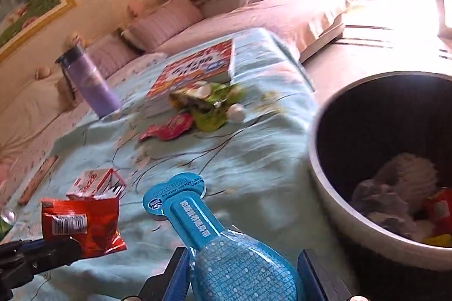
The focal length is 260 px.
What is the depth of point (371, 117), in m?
0.235
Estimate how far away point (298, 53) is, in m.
1.236
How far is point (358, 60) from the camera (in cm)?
132.0
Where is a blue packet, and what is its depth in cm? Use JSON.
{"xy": [238, 268], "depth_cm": 10.5}
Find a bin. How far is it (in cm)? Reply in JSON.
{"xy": [425, 168], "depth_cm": 22.6}
